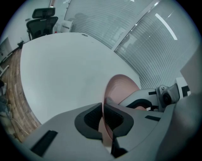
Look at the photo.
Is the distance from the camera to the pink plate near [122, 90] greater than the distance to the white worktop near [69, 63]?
yes
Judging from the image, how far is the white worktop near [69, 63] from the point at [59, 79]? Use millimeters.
Close to 69 mm.
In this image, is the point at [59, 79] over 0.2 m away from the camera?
no
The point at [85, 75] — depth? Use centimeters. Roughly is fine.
It's roughly 15 cm from the lens.
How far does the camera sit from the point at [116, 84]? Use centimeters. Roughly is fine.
17 cm, roughly.
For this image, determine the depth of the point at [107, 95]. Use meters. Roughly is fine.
It's 0.15 m away.
